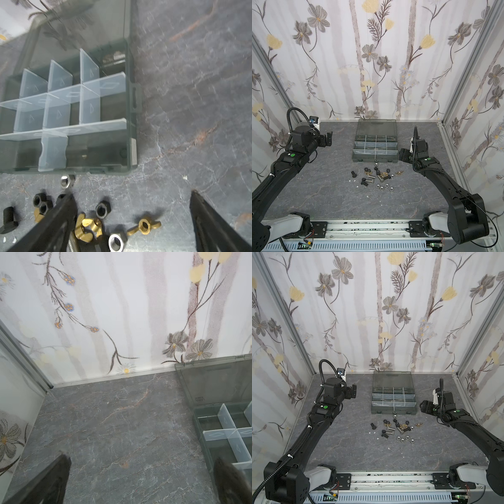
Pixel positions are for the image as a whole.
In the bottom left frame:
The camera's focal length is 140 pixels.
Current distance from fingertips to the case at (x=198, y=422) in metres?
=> 0.292 metres
